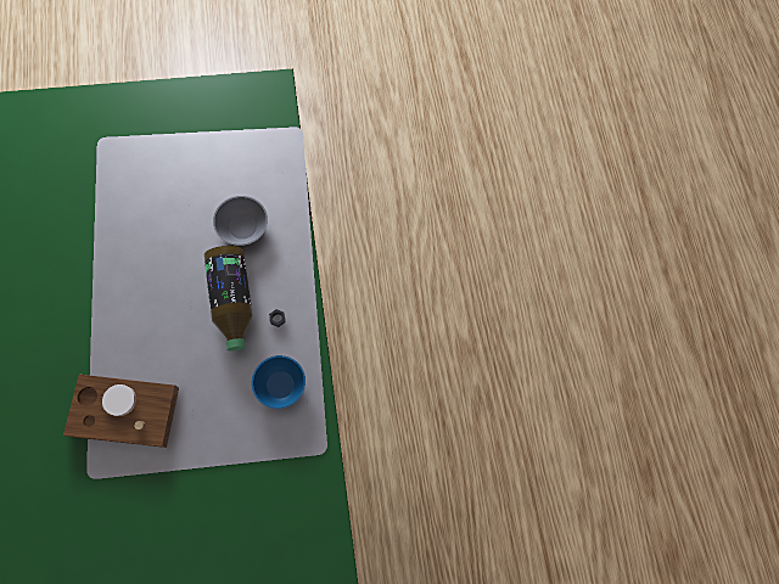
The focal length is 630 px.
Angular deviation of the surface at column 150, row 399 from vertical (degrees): 90
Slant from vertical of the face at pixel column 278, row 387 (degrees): 90
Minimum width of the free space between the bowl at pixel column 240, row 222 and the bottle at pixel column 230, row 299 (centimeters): 1
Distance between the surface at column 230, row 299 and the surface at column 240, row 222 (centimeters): 18
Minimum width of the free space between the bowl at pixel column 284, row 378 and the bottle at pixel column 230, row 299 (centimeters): 4
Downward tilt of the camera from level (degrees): 72
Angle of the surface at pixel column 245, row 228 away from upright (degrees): 90
